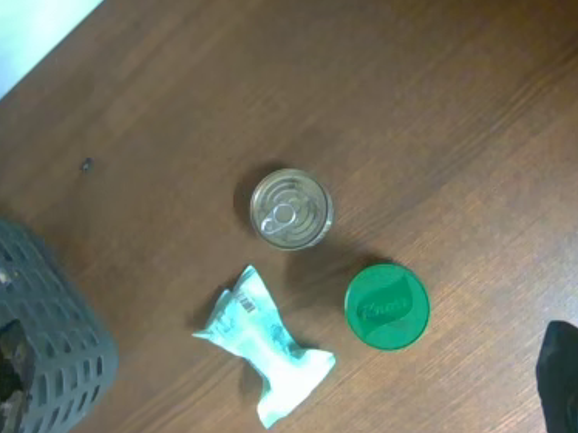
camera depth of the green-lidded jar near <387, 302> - 15.3 in
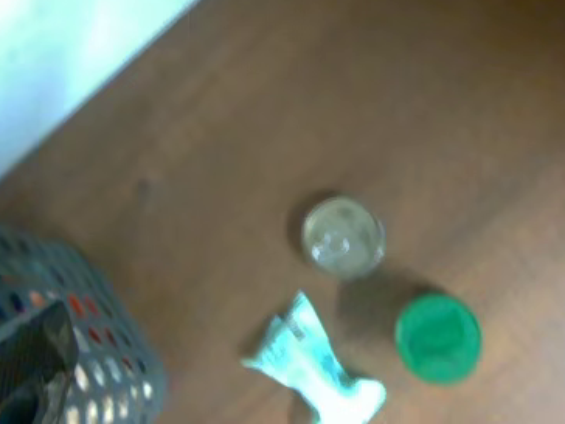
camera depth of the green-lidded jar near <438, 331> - 15.3 in
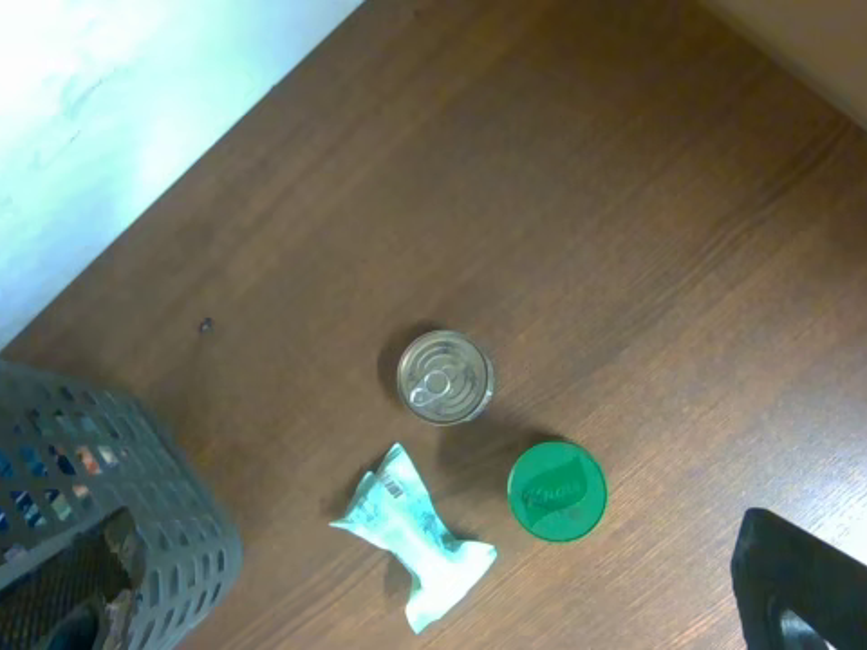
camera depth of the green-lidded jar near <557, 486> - 15.3 in
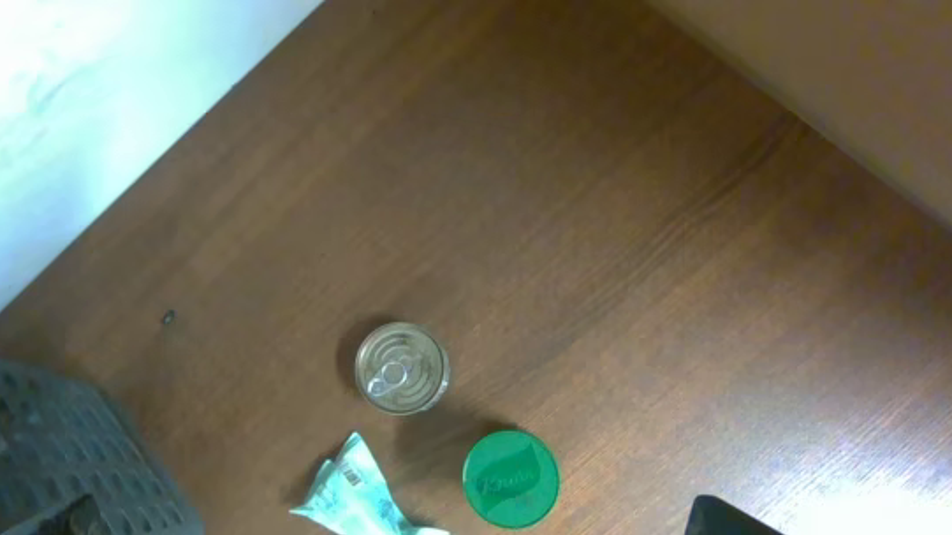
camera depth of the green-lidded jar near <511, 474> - 15.3 in
